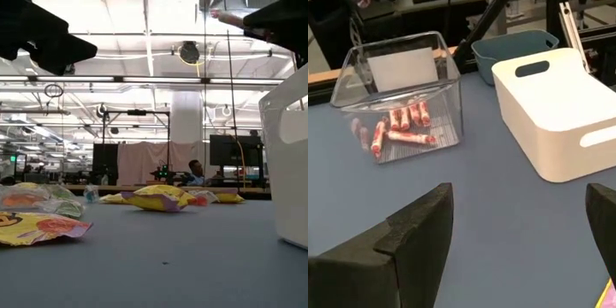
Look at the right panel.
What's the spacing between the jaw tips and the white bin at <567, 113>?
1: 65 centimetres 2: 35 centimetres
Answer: 2
